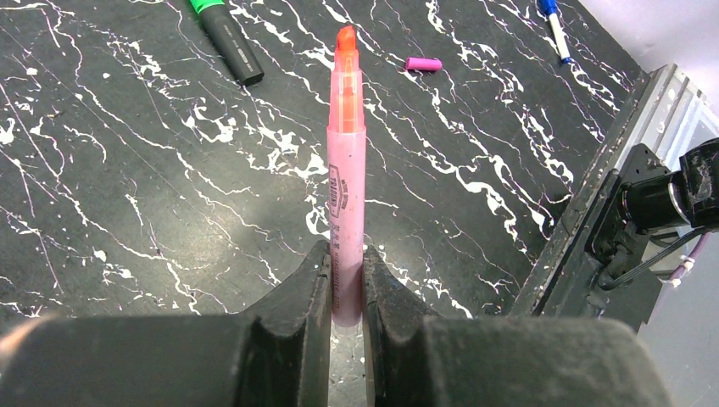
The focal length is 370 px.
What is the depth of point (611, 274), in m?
0.418
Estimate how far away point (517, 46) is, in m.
0.470
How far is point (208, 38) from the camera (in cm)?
33.3
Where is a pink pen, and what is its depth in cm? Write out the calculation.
Location: (345, 129)
Opposite edges: (329, 176), (364, 176)
Size in pixels = 364 - 329 = 35 px
Actual size: about 1.0 cm
Distance = focal length * actual size / size in pixels = 370 * 1.0 / 35 = 10.6 cm
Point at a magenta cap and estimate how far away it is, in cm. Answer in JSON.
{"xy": [420, 64], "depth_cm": 39.6}
